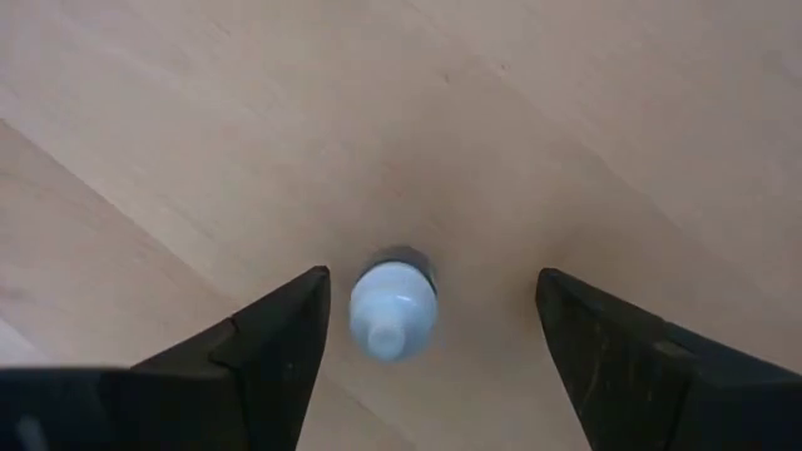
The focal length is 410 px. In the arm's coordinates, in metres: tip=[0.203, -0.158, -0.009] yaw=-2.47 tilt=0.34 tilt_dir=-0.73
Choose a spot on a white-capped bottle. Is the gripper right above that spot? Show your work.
White-capped bottle: pixel (394, 295)
Going straight down, the gripper lands at: (439, 291)
Offset right in the picture ≈ -0.010 m
Offset up in the picture ≈ 0.004 m
Picture right, in the arm's axes = (cos(yaw), sin(yaw)) = (cos(-2.47), sin(-2.47)) = (-0.783, -0.622)
Picture up, in the arm's axes = (-sin(yaw), cos(yaw)) = (0.622, -0.783)
Move = offset right * picture right + offset up * picture up = -0.010 * (-0.783, -0.622) + 0.004 * (0.622, -0.783) = (0.010, 0.003) m
New position = tip + move = (0.203, -0.158) + (0.010, 0.003) = (0.213, -0.155) m
Length of the move = sqrt(0.010^2 + 0.003^2) = 0.010 m
Lined up (within 0.02 m)? 0.010 < 0.02, so yes
